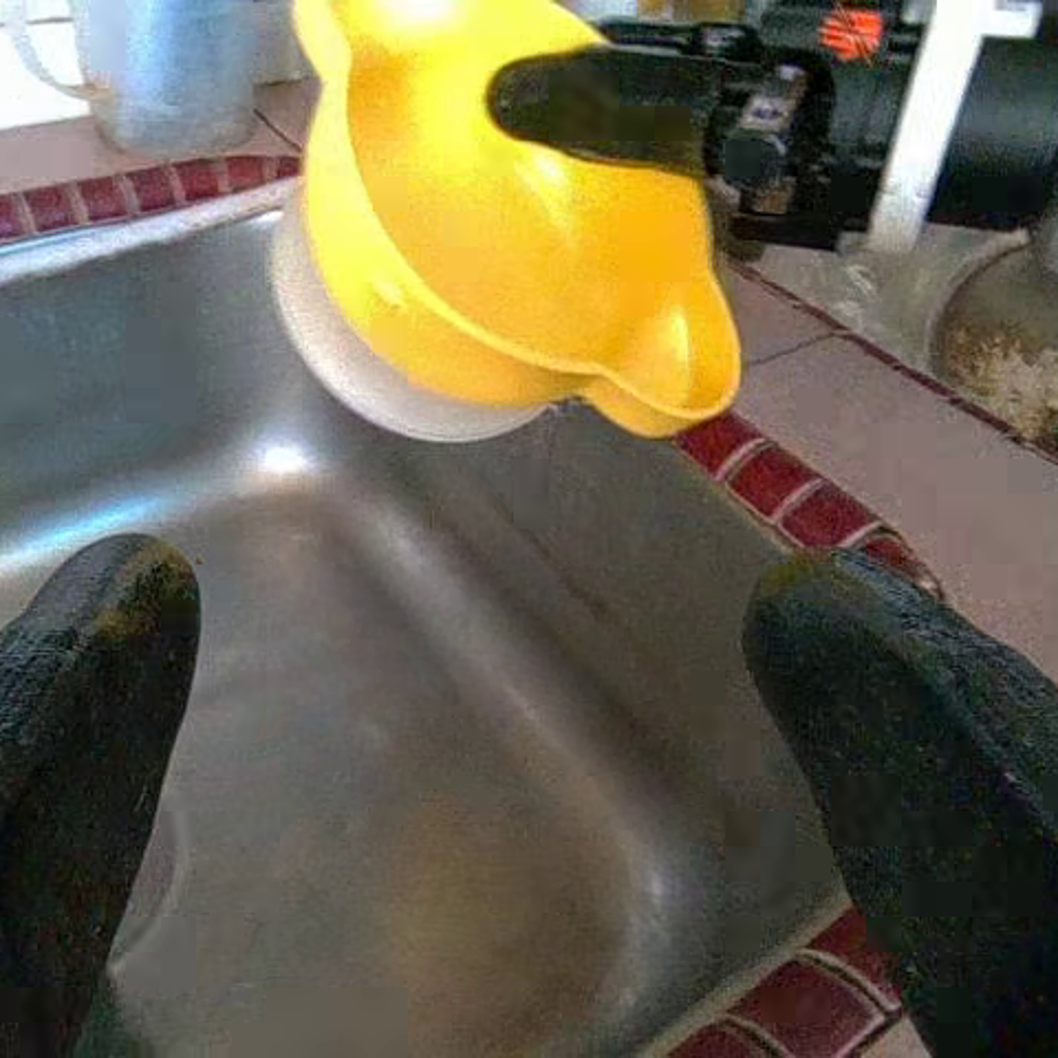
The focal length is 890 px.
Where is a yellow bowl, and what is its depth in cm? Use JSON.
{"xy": [519, 274], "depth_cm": 24.2}
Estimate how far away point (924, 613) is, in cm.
8.0
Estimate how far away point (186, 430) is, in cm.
39.0
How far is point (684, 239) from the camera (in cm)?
23.0
